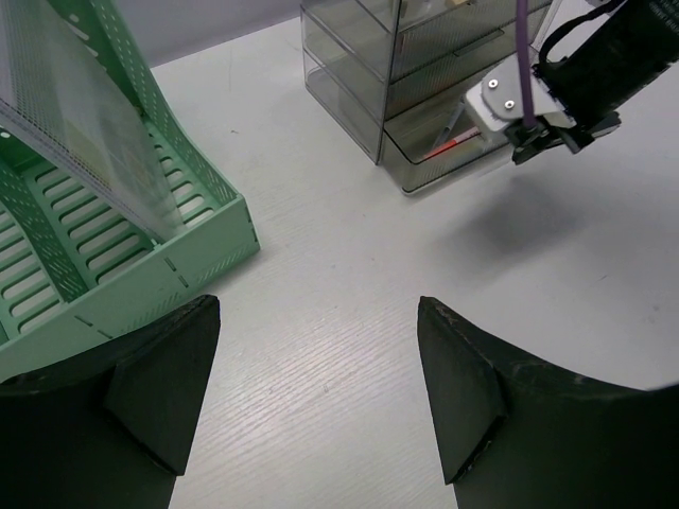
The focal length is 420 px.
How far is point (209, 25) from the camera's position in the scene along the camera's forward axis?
58.6 centimetres

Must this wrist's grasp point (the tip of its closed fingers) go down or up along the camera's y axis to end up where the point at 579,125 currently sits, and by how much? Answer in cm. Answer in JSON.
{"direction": "up", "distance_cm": 12.0}

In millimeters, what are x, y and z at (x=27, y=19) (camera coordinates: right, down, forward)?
(-223, -175, 302)

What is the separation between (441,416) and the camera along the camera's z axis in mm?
116

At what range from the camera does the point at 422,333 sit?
0.141m

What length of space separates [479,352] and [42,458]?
0.267ft

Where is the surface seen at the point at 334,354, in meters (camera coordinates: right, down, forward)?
(0.003, 0.089, 0.384)

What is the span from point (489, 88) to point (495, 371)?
0.270m

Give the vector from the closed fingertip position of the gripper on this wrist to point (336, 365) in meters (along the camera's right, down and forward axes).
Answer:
(0.010, 0.080, 0.230)

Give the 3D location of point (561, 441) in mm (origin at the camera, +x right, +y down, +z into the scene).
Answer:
(31, 25, 56)

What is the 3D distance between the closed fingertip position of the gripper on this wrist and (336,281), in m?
0.269

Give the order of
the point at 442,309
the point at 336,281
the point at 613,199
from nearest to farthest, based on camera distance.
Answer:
1. the point at 442,309
2. the point at 336,281
3. the point at 613,199

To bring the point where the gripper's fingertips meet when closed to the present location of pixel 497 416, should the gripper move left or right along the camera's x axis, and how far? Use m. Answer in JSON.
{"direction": "right", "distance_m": 0.036}

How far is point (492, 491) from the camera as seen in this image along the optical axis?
3.20 inches

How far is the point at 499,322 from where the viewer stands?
0.397 metres

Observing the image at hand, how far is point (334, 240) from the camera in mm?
441

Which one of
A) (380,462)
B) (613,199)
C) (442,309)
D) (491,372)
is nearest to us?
(491,372)

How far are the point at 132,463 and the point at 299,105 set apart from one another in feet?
1.668

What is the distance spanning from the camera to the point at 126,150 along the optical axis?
0.383 metres

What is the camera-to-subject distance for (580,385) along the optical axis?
0.227 feet

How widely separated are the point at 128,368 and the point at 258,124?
1.565ft

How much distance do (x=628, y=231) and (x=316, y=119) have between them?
37.7 centimetres

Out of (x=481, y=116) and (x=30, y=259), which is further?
(x=30, y=259)

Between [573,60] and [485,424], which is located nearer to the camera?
[485,424]

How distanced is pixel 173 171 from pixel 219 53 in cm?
21.4

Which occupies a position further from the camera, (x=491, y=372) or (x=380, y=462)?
(x=380, y=462)

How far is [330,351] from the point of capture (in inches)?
15.18
